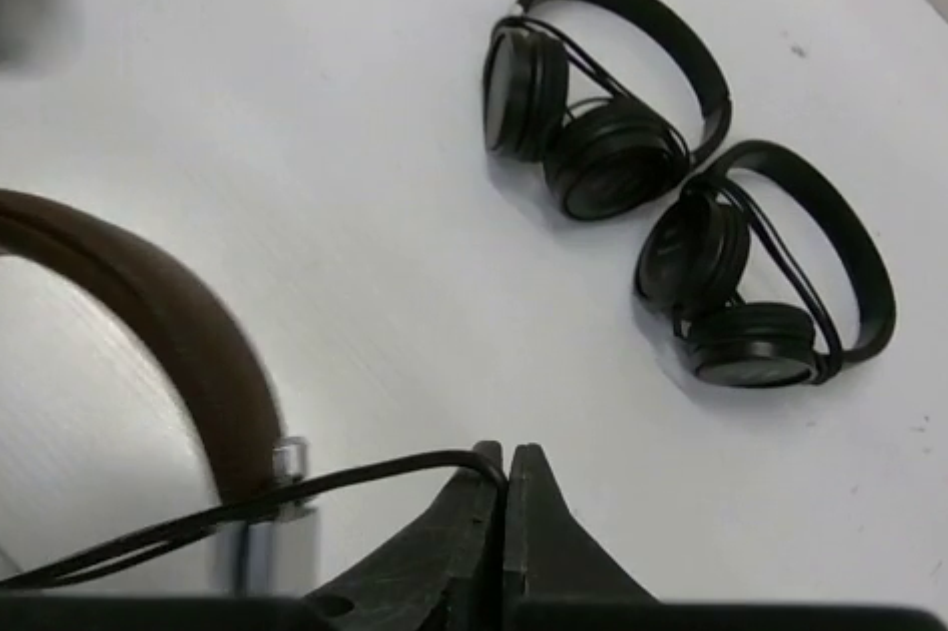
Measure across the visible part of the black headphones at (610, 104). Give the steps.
Real size ~ 13.2 cm
Endpoints: (505, 18), (690, 170)
Size in pixels = sqrt((690 - 505)**2 + (170 - 18)**2) = 239 px
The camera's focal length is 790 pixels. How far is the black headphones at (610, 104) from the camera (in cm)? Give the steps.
Distance from the camera = focal length * real size / size in pixels = 790 * 13.2 / 239 = 43.6 cm
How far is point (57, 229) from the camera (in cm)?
16.0
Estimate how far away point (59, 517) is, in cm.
33.5
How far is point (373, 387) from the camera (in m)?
0.392
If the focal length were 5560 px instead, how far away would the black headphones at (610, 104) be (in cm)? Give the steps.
Distance from the camera = focal length * real size / size in pixels = 5560 * 13.2 / 239 = 307.1 cm
